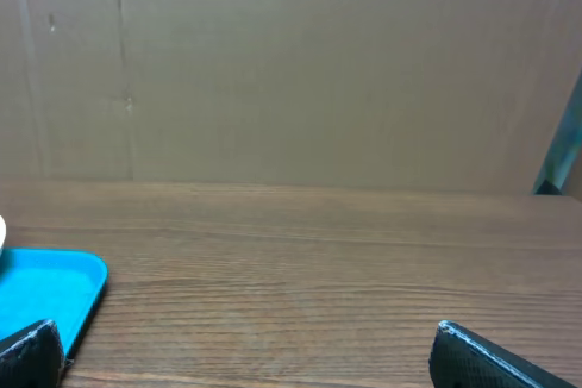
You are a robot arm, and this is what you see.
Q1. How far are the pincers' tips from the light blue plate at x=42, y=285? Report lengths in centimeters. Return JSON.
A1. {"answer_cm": 35.8}

